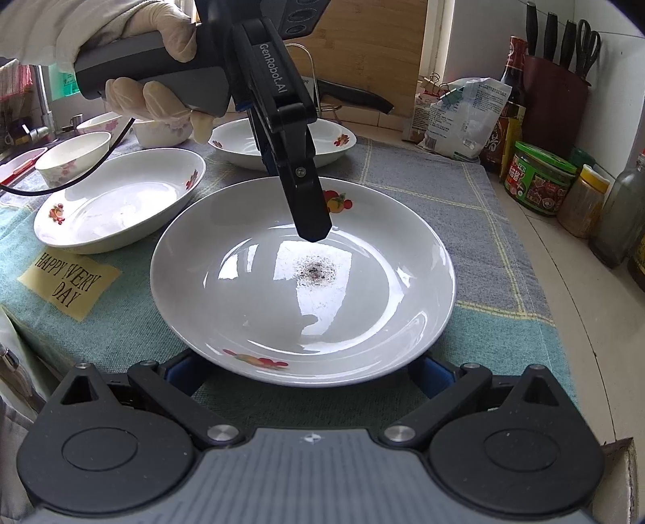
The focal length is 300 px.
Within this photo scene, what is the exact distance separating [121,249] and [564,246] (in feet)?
1.548

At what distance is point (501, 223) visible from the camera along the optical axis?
0.281 metres

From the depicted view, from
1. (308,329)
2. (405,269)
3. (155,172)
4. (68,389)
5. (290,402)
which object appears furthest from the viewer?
(155,172)

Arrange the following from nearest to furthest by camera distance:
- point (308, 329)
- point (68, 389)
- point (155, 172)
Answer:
1. point (68, 389)
2. point (308, 329)
3. point (155, 172)

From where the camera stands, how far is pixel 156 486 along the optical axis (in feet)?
0.123

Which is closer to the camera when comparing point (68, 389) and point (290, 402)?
point (68, 389)

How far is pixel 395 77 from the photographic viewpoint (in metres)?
0.387

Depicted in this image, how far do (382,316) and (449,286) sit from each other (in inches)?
1.79

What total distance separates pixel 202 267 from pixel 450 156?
0.413 m

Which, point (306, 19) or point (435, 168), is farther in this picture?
point (435, 168)

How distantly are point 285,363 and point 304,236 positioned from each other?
6.5 centimetres

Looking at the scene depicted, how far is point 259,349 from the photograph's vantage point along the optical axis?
0.467 feet

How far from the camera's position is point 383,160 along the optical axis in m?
0.373

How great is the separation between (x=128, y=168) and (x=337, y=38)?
37.6 centimetres

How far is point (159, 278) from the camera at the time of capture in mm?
137

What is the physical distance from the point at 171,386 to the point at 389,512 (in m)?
0.065

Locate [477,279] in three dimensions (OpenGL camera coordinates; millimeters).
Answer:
(131, -2, -212)

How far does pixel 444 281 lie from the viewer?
5.89 inches

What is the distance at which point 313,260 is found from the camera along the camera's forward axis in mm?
205

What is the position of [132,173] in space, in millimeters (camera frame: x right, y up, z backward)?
(-204, 117, -283)

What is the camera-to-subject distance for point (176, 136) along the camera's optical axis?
366 mm

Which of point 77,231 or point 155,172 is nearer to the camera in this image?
point 77,231

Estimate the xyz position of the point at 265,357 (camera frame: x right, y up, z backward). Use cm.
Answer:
(-2.2, -3.8, -13.8)
